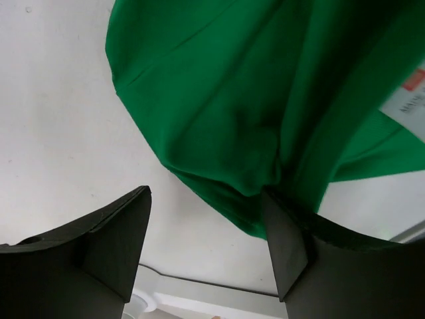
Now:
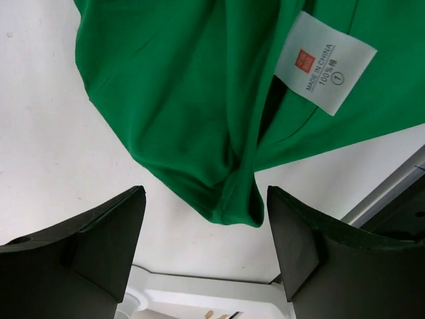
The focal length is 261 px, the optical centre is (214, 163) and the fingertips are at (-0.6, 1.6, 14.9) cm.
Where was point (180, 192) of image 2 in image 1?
[213, 201]
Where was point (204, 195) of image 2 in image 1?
[242, 206]
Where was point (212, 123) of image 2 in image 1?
[261, 130]
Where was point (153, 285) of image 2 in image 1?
[162, 288]
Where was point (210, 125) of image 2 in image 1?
[259, 132]
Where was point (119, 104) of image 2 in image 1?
[152, 102]
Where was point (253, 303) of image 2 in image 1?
[265, 316]
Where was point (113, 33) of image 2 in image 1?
[155, 17]
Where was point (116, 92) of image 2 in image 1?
[150, 87]
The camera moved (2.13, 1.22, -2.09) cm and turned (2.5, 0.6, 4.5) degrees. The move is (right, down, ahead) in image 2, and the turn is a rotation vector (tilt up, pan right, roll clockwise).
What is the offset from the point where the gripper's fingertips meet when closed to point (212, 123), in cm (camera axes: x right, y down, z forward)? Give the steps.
Same point in image 1: (261, 130)
Lens distortion: small
Without the rotation = (261, 130) rotated by (-2.5, -0.6, -4.5) degrees = (256, 138)
Shift in x = 256 - 212 = 44 px
Pixels from centre = 256 - 214 = 42 px
Depth = (focal length * move right - pixels from centre * move ahead) / shift = (261 * 2.13 - 42 * (-2.09)) / 44 = (555.93 - (-87.78)) / 44 = 643.71 / 44 = 14.6 cm
Right of the camera = (x - centre x) * depth / focal length = (212 - 214) * 14.6 / 261 = -0.1 cm
Down from the camera = (y - centre y) * depth / focal length = (123 - 163) * 14.6 / 261 = -2.2 cm
From the fingertips = (right, down, depth) - fingertips = (-0.1, -2.2, 14.6) - (-0.6, 1.6, 14.9) = (0.5, -3.8, -0.3) cm
If I closed now, would that point be between the fingertips? no
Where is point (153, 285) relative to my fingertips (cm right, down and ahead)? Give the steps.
Same point in image 1: (162, 288)
Lens distortion: small
Without the rotation = (162, 288) rotated by (-2.5, -0.6, -4.5) degrees = (169, 307)
Shift in y = 307 - 285 = 22 px
Pixels from centre = 307 - 163 = 144 px
Depth = (focal length * move down - pixels from centre * move ahead) / shift = (261 * 1.22 - 144 * (-2.09)) / 22 = (318.42 - (-300.96)) / 22 = 619.38 / 22 = 28.2 cm
Right of the camera ≈ -6.7 cm
Down from the camera ≈ 13.3 cm
From the fingertips = (right, down, depth) - fingertips = (-6.7, 13.3, 28.2) - (-0.6, 1.6, 14.9) = (-6.1, 11.7, 13.3) cm
If I closed now, would that point be between the fingertips? no
